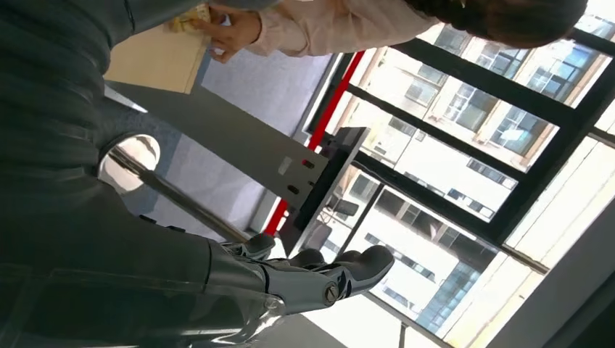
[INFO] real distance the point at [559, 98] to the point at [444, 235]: 1.69 m
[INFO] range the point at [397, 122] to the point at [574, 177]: 1.72 m
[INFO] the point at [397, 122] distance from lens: 3.40 m
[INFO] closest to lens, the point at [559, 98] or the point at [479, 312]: The point at [559, 98]
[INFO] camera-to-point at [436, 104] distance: 3.24 m
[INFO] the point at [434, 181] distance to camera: 3.31 m
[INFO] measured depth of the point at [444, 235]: 3.40 m
